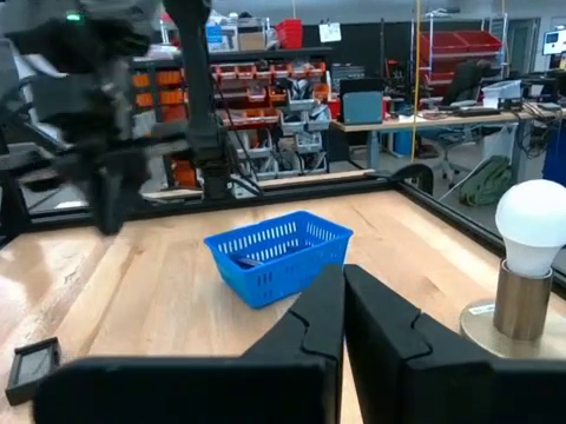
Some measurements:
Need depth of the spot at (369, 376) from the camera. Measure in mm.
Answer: 74
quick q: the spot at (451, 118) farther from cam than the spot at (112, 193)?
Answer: Yes.
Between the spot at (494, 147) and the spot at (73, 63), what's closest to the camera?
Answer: spot at (73, 63)
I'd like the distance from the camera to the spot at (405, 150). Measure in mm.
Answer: 3521
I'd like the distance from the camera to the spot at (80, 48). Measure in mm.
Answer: 354
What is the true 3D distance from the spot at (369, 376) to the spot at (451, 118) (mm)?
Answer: 2482
